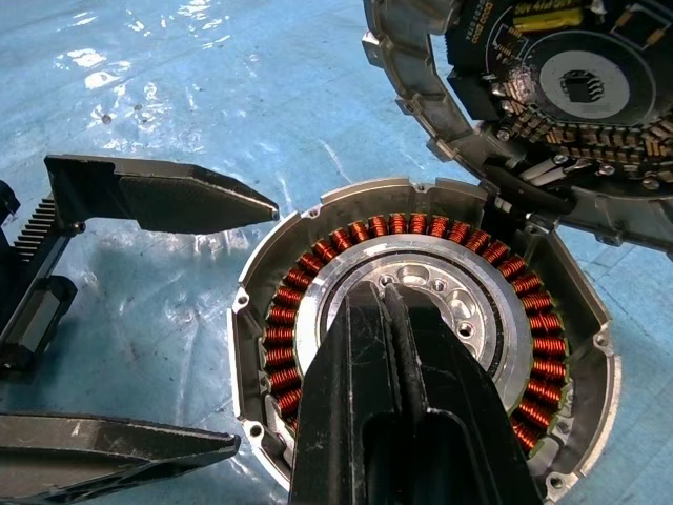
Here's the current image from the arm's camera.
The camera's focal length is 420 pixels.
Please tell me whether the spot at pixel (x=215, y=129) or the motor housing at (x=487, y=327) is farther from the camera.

the spot at pixel (x=215, y=129)

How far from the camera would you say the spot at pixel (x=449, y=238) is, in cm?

about 12.4 centimetres

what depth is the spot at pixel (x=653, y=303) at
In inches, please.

about 5.3 inches

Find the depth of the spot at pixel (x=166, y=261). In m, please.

about 0.169 metres

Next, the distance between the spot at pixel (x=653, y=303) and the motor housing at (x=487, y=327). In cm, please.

about 7.0 centimetres

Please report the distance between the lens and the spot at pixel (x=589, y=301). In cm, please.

about 10.5 centimetres

